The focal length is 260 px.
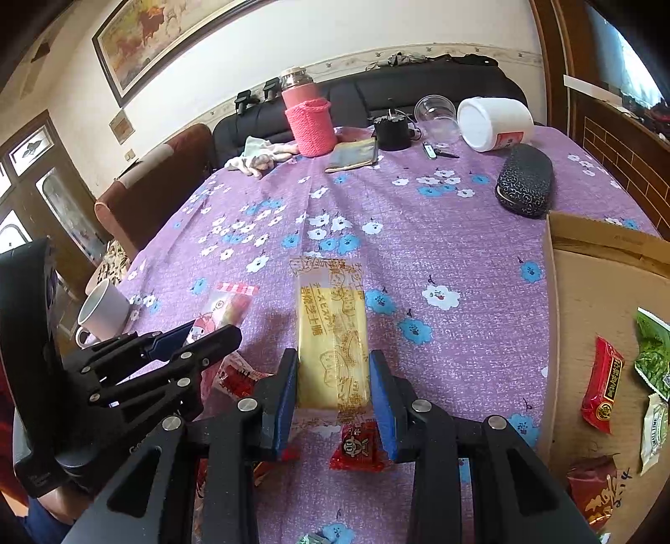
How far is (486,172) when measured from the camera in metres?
0.265

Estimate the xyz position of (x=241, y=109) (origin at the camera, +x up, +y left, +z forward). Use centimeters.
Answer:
(110.0, 54.8, 122.9)

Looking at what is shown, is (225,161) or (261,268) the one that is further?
(225,161)

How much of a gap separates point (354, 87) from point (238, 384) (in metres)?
1.412

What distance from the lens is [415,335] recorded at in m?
0.165

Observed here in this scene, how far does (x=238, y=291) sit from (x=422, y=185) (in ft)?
0.790

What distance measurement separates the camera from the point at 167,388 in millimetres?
96

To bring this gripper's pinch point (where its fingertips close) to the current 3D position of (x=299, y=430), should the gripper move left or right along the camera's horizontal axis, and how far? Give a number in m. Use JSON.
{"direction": "left", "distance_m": 0.021}

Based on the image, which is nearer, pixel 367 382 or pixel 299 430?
pixel 367 382

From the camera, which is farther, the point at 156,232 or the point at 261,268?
the point at 156,232

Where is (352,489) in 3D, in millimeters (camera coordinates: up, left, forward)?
(-116, -13, 115)

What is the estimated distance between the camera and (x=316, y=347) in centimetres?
12.1

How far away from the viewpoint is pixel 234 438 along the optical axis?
2.39 inches

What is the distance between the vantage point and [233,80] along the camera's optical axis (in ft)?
3.871

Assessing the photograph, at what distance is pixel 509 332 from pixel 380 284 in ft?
0.346

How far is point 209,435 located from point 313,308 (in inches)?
3.24

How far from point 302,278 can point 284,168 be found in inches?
14.77

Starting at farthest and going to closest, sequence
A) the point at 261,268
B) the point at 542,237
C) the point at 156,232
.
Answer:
the point at 156,232 → the point at 261,268 → the point at 542,237

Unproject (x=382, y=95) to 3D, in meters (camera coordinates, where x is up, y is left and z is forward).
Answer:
(0.976, -0.258, 1.013)

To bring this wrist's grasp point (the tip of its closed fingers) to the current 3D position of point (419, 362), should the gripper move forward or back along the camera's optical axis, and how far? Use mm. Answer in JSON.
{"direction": "forward", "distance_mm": 23}

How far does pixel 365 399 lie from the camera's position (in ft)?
0.352

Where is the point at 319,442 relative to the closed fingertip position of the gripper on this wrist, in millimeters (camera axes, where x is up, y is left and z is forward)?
(-60, 8, 10)

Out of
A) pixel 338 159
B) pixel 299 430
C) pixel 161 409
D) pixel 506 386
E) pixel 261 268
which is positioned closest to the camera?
pixel 161 409

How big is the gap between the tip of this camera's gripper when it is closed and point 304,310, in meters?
0.029

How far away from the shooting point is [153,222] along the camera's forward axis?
3.792 feet

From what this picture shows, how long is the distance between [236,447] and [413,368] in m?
0.121

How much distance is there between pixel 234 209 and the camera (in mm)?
402
